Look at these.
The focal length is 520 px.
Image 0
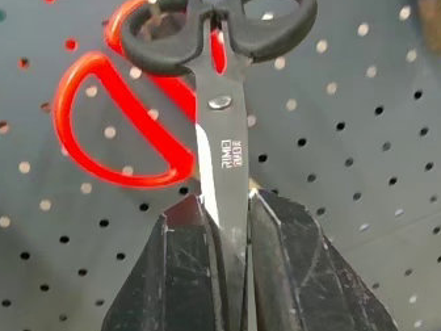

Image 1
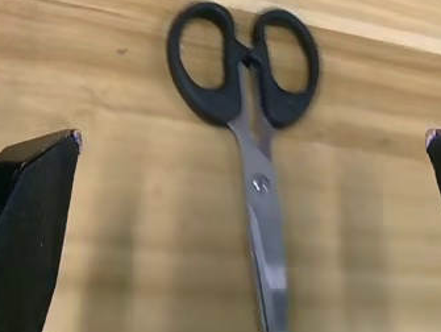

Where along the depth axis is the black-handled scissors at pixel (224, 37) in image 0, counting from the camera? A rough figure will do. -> about 14 cm
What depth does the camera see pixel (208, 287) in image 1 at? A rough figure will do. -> about 18 cm
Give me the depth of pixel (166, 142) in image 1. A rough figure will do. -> about 19 cm
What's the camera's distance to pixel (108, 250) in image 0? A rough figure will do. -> about 30 cm
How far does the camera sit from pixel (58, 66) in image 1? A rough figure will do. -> about 20 cm
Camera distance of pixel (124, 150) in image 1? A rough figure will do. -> about 19 cm
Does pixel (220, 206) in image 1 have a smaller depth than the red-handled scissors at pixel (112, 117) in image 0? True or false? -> true
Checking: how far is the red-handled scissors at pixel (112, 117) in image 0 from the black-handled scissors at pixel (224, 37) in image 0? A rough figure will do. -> about 14 cm
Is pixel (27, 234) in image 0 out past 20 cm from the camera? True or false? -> true
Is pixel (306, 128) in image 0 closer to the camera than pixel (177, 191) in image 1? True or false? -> false
